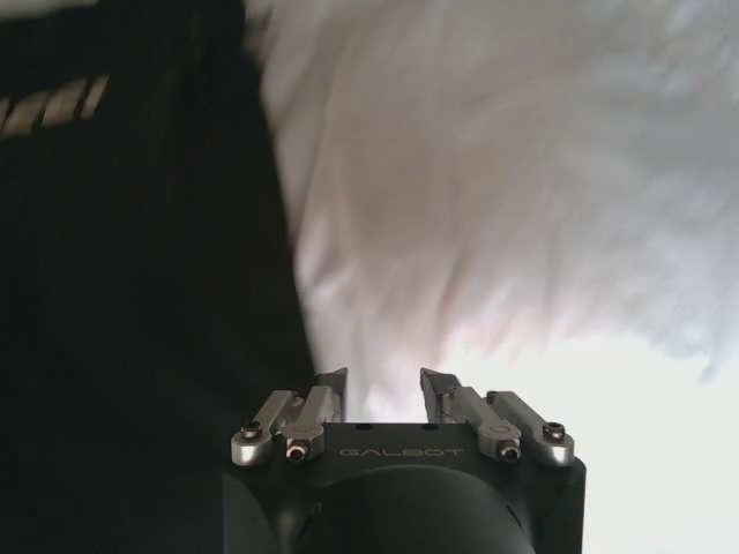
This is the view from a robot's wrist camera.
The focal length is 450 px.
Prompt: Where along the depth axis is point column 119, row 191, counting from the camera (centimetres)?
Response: It's roughly 33.9 cm from the lens.

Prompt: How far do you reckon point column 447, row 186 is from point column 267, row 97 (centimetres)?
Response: Just about 19.3 cm.

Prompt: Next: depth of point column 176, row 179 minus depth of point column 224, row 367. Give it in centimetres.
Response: Point column 176, row 179 is farther by 6.8 cm.

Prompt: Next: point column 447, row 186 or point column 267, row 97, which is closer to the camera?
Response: Looks like point column 447, row 186.

